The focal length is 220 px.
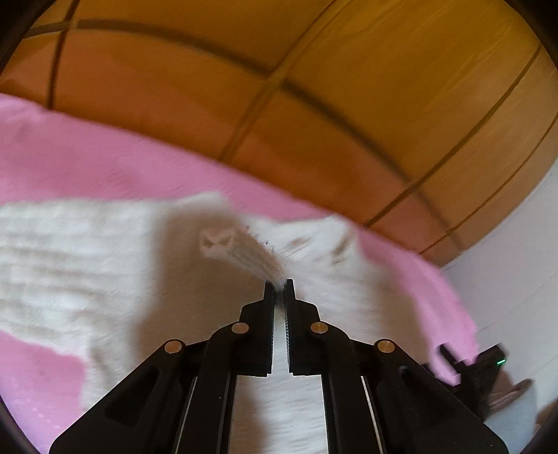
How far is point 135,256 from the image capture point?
0.474 feet

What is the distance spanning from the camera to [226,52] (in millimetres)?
213

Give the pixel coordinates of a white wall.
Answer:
(516, 244)

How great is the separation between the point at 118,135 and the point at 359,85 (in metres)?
0.363

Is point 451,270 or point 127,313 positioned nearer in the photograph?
point 127,313

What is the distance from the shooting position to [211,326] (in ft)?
0.484

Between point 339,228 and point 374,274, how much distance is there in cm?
9.8

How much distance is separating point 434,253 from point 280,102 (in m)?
0.890

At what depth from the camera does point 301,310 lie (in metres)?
0.093

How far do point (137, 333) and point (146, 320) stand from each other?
1.2 cm

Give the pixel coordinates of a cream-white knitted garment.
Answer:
[80,251]

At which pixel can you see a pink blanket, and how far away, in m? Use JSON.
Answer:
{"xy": [104, 157], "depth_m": 0.185}

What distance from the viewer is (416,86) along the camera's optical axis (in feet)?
0.839

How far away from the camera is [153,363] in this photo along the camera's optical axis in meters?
0.056

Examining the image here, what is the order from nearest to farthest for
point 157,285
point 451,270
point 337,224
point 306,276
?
point 157,285
point 306,276
point 337,224
point 451,270

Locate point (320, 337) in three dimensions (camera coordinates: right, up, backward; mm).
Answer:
(16, -37, -74)

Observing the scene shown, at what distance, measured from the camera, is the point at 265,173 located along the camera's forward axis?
0.392 meters

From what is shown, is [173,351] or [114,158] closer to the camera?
[173,351]

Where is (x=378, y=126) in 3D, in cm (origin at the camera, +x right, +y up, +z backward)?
(18.5, 19.8, -32.7)

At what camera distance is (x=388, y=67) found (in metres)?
0.234
